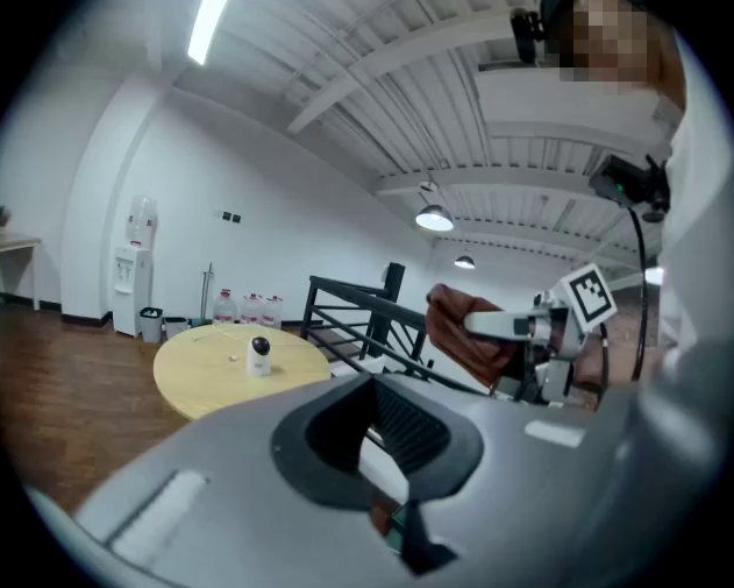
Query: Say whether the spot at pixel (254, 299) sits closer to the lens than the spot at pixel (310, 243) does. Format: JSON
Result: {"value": true}
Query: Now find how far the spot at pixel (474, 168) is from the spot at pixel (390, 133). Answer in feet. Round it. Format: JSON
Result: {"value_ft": 4}
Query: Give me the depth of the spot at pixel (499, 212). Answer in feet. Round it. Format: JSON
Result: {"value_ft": 9}
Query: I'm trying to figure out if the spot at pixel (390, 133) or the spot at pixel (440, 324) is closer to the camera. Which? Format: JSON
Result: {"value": "spot at pixel (440, 324)"}
